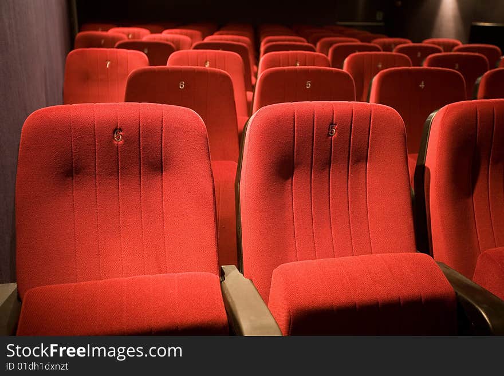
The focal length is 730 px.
The image puts the spot at (422, 232) at a depth of 6.9 ft.
Relative to the camera, the red upholstered seat back at (113, 194) sits at a depth of 6.2 ft.
Looking through the camera, the seat armrest at (245, 305) is about 5.5 ft away.
